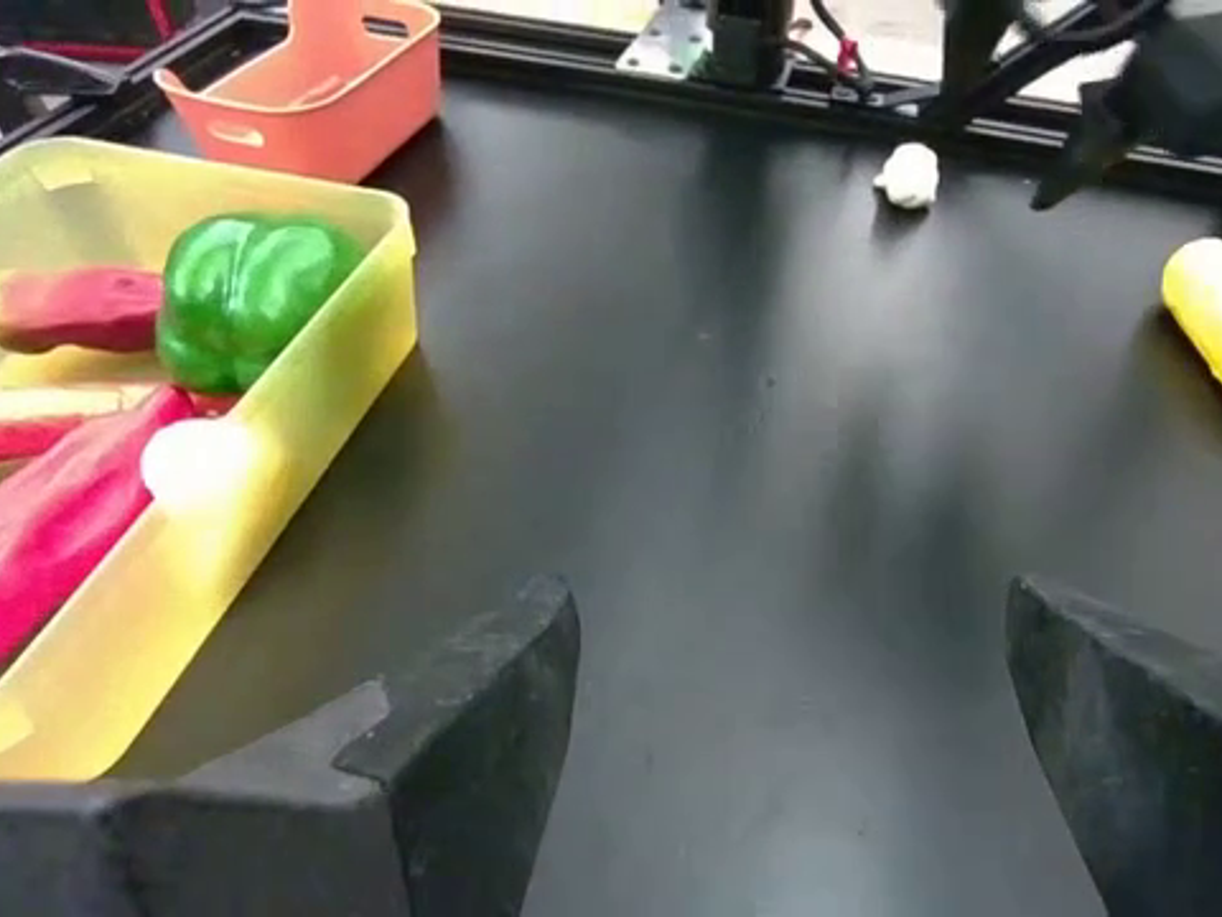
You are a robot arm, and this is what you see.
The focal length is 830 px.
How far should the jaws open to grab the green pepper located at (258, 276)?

~78 millimetres.

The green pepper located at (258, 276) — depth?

~309 millimetres.

